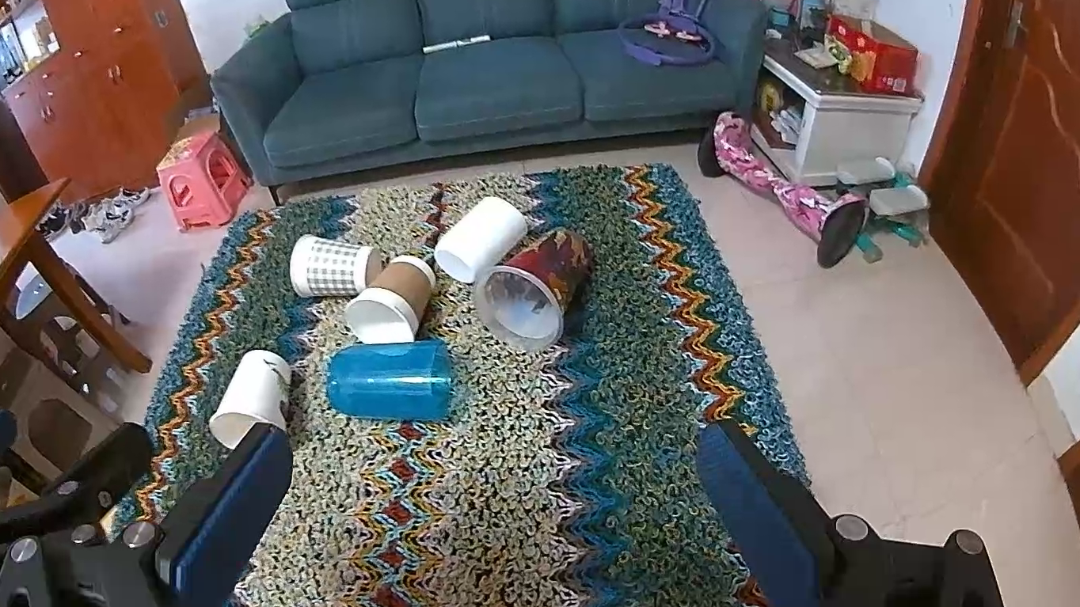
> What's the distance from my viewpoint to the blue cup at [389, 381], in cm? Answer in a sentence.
From the viewpoint of this photo, the blue cup at [389, 381] is 38.8 cm away.
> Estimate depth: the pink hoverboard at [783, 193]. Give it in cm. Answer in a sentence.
The pink hoverboard at [783, 193] appears at a camera distance of 134.2 cm.
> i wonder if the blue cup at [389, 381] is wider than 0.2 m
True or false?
false
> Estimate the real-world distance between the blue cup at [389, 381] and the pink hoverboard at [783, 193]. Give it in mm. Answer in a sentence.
Taking depth into account, the blue cup at [389, 381] and the pink hoverboard at [783, 193] are 1426 mm apart.
